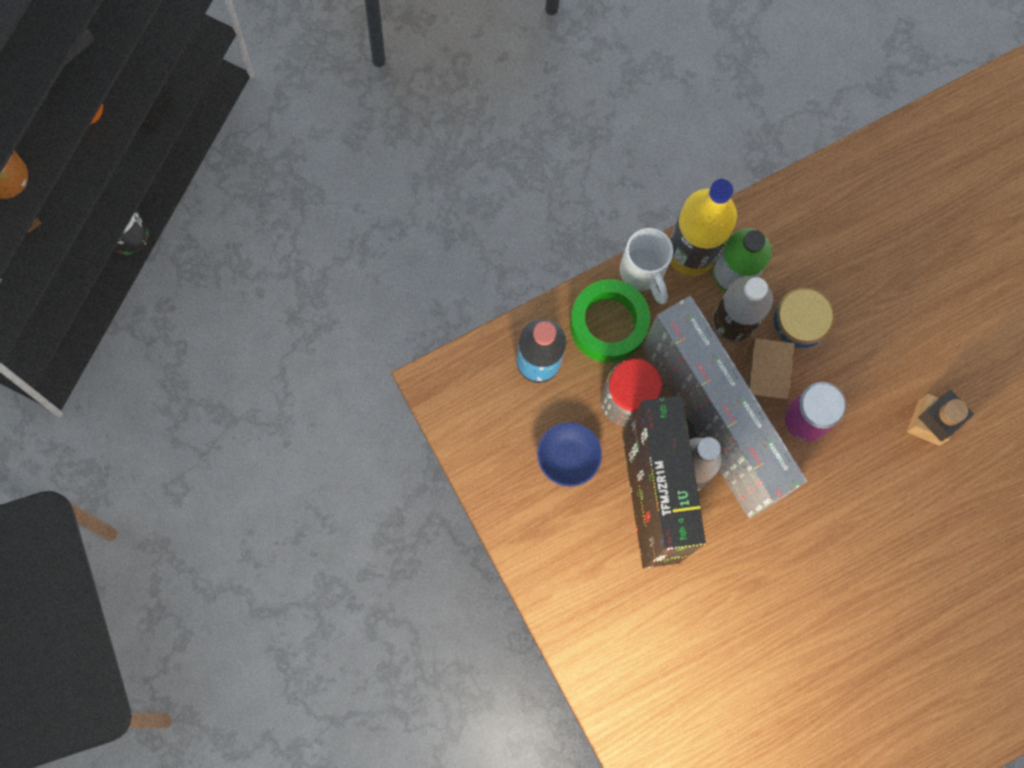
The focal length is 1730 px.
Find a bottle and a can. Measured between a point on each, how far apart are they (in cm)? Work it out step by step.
Bottle: pixel (540, 350), depth ~ 238.4 cm
Can: pixel (815, 411), depth ~ 241.5 cm
Offset across the image ~ 39.3 cm
Depth offset = 241.5 - 238.4 = 3.1 cm
Total distance = sqrt(offset across the image**2 + depth offset**2) = sqrt(39.3**2 + 3.1**2) = 39.4 cm
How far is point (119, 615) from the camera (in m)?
3.369
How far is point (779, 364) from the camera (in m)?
2.487
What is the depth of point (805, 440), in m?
2.518
